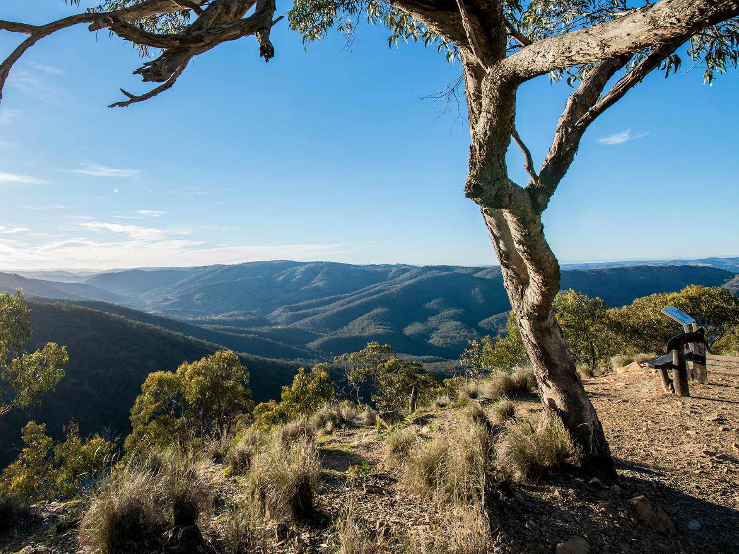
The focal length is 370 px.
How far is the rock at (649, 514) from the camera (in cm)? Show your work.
Opposite edges: (634, 497), (670, 532)
Actual size ≈ 35.7 cm
Apparent size = √((670 - 634)² + (532 - 497)²) = 50 px
Depth = focal length · actual size / apparent size = 370 · 35.7 / 50 = 264.2 cm
